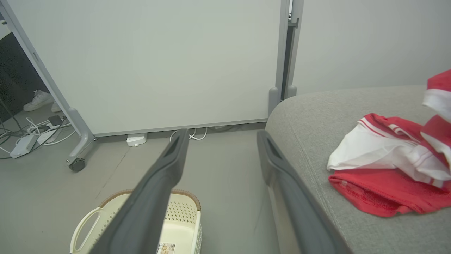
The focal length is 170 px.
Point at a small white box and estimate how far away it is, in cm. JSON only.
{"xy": [136, 139], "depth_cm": 90.2}
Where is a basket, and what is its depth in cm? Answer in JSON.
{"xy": [180, 237], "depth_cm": 50.7}
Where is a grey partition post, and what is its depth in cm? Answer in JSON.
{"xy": [75, 162], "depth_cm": 77.6}
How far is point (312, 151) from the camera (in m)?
0.296
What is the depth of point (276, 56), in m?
0.673
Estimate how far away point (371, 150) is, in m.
0.237
